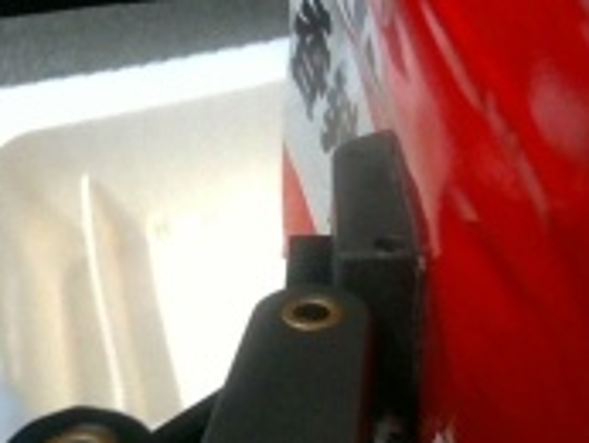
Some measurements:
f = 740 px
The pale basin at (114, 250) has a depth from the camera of 37.8cm.
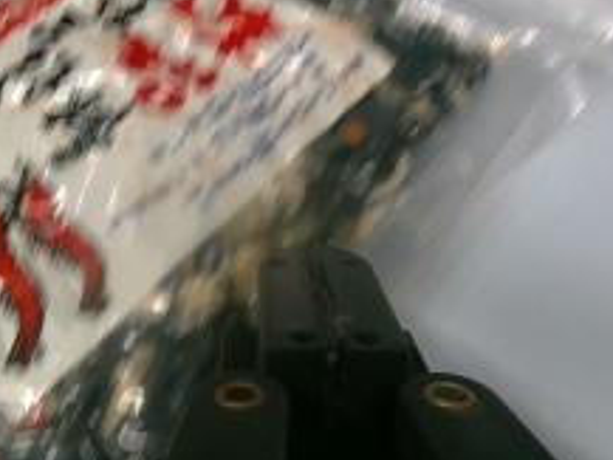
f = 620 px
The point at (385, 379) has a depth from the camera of 7.7cm.
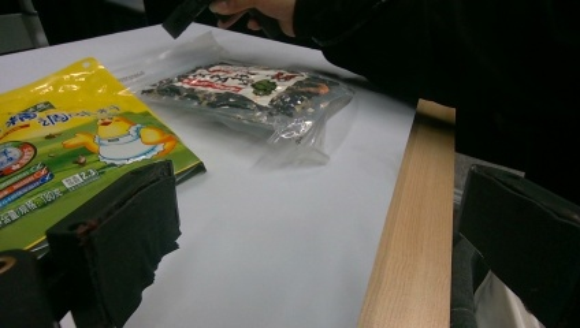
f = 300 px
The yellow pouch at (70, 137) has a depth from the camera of 21.2cm.
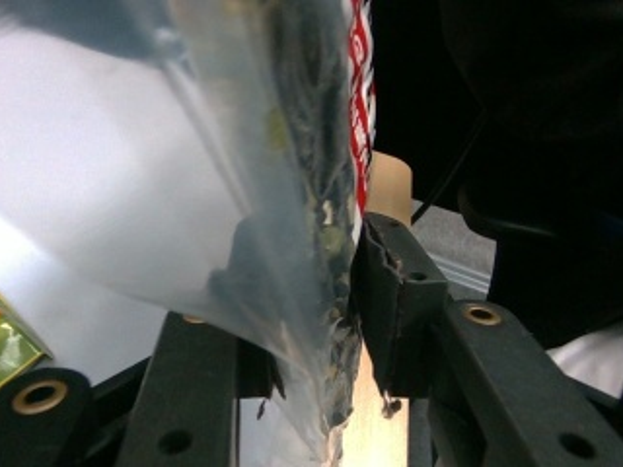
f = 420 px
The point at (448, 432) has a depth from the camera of 6.9cm.
